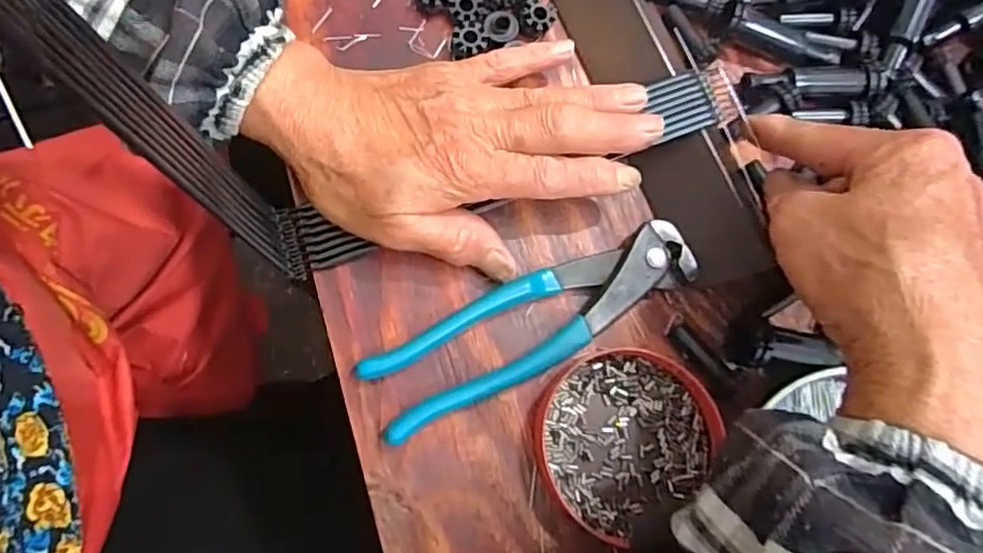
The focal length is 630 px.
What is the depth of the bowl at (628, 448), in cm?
28.0
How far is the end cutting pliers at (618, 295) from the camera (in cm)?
29.3
